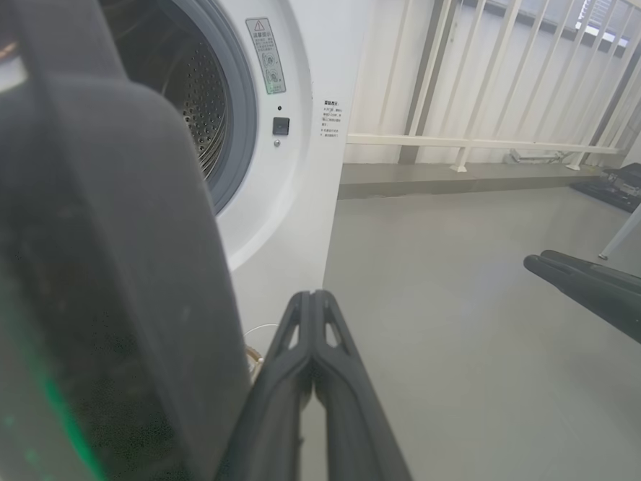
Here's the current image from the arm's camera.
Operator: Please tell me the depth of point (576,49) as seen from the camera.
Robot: 151.3 centimeters
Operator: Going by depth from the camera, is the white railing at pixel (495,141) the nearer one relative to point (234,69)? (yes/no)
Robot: No
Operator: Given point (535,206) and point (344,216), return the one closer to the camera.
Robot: Point (344,216)
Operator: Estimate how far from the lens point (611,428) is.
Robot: 67.5 centimeters
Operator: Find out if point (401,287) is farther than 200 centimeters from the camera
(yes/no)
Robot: No
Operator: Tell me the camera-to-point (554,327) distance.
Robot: 92.2 centimeters
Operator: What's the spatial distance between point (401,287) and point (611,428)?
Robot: 52.0 centimeters
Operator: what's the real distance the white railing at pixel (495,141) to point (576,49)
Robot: 50.3 centimeters
